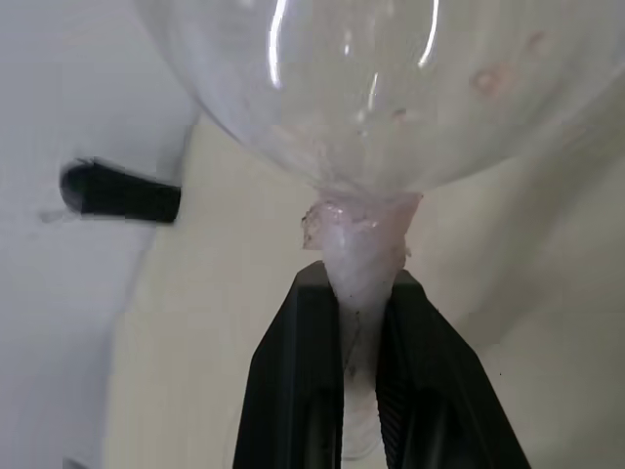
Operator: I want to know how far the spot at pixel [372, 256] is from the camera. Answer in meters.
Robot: 0.068m
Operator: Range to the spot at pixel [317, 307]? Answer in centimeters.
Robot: 7.0cm
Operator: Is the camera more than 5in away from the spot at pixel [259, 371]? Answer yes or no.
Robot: no
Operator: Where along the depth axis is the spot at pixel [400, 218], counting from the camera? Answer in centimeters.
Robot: 6.8cm
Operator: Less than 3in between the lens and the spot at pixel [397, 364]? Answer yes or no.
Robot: yes
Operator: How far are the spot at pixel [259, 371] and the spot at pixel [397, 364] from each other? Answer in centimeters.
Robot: 2.3cm
